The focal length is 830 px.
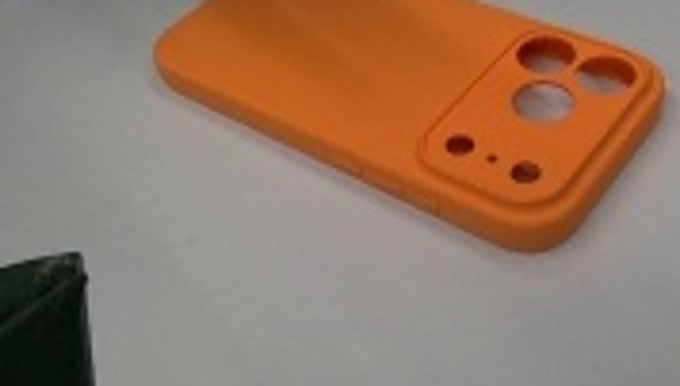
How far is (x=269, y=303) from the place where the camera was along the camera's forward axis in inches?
8.37

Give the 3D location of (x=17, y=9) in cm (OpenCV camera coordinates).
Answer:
(-12.1, -6.9, 32.8)

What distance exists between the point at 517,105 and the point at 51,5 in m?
0.191

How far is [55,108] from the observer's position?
11.16 inches

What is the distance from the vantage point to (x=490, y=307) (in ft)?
0.653

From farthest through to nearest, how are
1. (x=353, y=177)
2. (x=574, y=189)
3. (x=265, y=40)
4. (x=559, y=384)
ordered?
(x=265, y=40), (x=353, y=177), (x=574, y=189), (x=559, y=384)

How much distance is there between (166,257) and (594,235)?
4.49 inches

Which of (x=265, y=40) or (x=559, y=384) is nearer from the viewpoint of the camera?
(x=559, y=384)

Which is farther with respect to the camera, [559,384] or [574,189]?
[574,189]

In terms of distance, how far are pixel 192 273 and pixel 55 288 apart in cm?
14.5

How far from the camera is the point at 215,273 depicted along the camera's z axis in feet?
0.730

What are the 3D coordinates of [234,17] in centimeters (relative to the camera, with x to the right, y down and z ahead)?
(-3.4, -5.9, 28.4)

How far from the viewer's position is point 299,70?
256 millimetres

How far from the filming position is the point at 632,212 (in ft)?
0.689

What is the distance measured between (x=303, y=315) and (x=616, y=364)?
7.6cm

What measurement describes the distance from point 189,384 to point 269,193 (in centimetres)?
6.2

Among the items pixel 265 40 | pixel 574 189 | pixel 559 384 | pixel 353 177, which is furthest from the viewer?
pixel 265 40

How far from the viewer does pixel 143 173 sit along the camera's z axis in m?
0.255

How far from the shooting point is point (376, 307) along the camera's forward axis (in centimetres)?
20.6

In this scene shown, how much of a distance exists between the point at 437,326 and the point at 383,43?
0.323ft

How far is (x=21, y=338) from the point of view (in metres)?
0.074

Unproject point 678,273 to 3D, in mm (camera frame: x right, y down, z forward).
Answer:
(82, 19, 195)
